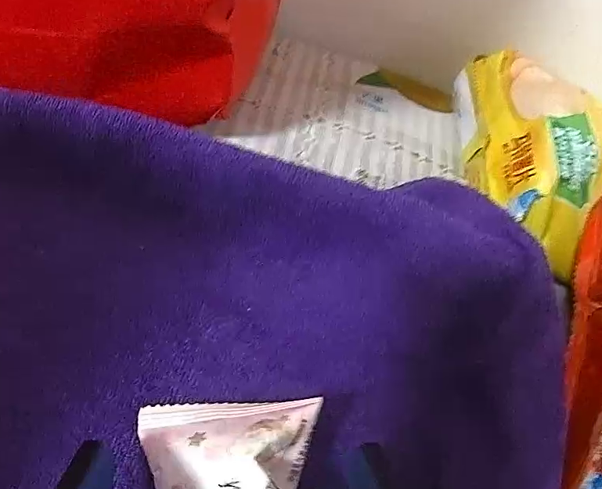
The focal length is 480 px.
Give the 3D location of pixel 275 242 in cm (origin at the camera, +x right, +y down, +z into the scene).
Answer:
(-0.8, -0.1, 15.7)

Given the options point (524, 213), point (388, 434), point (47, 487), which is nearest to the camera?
point (47, 487)

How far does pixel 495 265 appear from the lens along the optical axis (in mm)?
149

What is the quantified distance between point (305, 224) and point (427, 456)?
8.2 cm

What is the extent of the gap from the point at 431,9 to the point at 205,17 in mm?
151

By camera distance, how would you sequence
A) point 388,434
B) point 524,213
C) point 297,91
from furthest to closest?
point 297,91 → point 524,213 → point 388,434

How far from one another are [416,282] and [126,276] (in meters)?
0.094

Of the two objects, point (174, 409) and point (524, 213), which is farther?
point (524, 213)

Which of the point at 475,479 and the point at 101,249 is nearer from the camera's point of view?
the point at 475,479

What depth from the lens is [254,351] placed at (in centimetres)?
14.7

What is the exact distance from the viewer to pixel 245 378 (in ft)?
0.469

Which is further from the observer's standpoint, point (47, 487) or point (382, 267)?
point (382, 267)

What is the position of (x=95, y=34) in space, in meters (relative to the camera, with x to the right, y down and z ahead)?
(-0.068, -0.077, 0.149)

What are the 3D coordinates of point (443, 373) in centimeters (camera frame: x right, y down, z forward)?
(4.5, 3.9, 14.3)

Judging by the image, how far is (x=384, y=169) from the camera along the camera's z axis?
21.7cm

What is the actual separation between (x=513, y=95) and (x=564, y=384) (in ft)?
0.416

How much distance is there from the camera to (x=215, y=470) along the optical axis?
0.109 m

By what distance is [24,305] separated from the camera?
0.453ft

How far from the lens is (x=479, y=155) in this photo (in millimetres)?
205

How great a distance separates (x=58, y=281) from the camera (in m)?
0.144

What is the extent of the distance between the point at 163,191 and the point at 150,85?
49 mm

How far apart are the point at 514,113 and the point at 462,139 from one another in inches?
1.52

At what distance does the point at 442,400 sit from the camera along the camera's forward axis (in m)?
0.139
